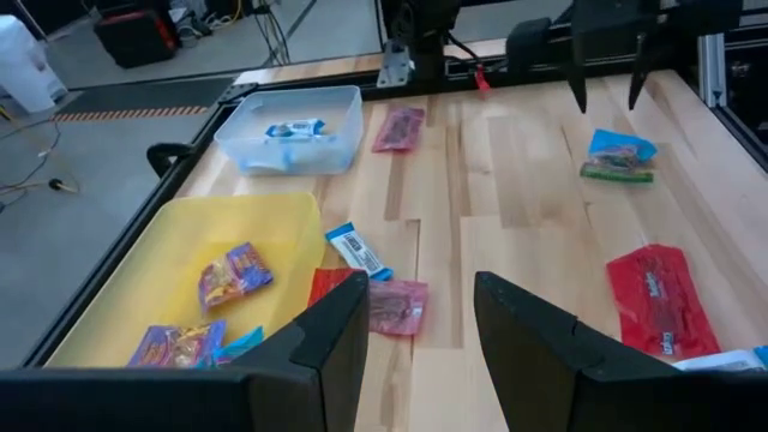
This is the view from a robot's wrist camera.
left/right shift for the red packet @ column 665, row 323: Right: 20.9 centimeters
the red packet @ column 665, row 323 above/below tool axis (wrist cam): Down: 12.6 centimeters
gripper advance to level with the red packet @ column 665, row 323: 16.2 centimeters
